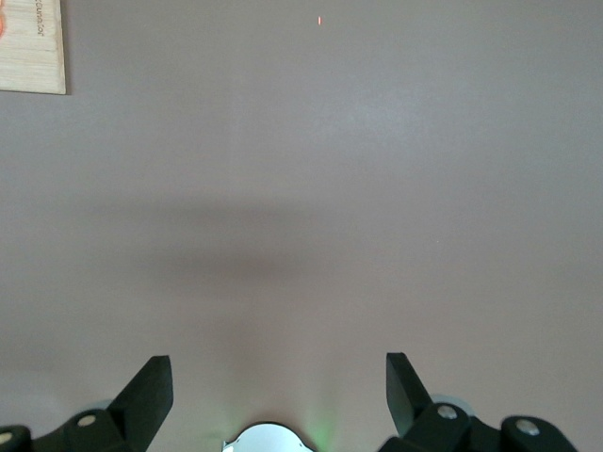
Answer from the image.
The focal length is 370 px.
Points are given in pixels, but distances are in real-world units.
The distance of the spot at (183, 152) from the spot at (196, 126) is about 1.9 inches.
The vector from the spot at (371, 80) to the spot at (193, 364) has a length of 23.9 inches.
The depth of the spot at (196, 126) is 23.8 inches.
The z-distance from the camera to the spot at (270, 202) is 24.7 inches.
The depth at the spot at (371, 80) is 22.8 inches.
